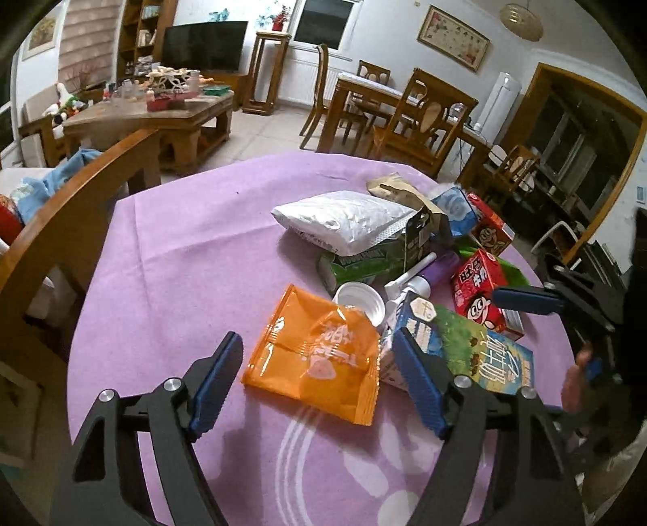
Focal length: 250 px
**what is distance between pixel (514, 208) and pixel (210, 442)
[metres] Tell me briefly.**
Measured point to point, pixel (514, 208) and pixel (210, 442) are 3.501 m apart.

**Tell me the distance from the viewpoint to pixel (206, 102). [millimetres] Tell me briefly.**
In this image, the depth of pixel (206, 102) is roughly 1271 mm.

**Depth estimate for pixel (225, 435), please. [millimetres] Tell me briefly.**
Looking through the camera, pixel (225, 435) is about 92 mm away.

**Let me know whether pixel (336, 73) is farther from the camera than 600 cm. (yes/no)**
no

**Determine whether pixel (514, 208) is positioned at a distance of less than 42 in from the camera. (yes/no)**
no

